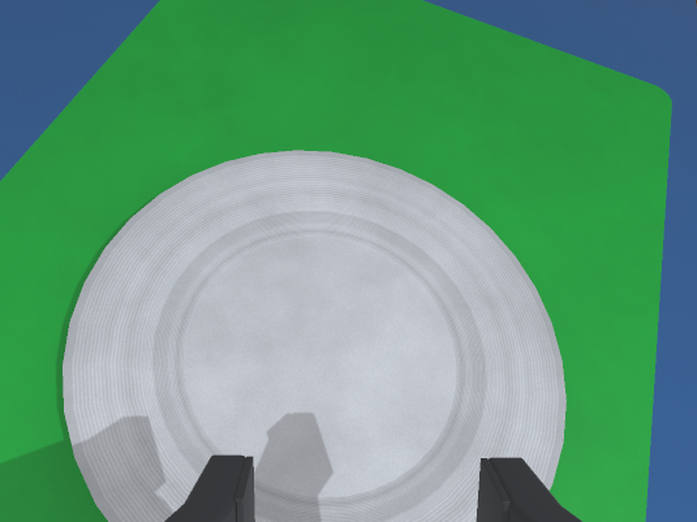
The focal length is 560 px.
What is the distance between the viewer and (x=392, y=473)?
0.762ft

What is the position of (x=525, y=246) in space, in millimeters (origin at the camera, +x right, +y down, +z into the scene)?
(95, -8, 310)

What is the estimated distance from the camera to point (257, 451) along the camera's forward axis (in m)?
0.227

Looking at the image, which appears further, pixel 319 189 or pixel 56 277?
pixel 319 189

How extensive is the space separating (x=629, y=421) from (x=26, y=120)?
0.338 meters

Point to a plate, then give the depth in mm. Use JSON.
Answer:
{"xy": [314, 367], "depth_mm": 249}

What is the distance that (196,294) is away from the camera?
0.255 metres

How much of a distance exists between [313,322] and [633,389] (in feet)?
0.519

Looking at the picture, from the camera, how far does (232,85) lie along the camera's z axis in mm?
332

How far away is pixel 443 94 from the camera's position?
14.14 inches

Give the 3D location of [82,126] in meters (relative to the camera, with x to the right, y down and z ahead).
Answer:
(-0.142, -0.072, 0.297)

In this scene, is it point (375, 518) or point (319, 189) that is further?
point (319, 189)

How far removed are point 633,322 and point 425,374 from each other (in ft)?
0.395

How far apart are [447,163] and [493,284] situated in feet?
0.283

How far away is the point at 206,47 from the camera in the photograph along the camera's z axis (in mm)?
344

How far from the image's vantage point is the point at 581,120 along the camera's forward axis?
36.9 centimetres

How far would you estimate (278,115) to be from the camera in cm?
32.6

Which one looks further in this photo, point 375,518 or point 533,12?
point 533,12
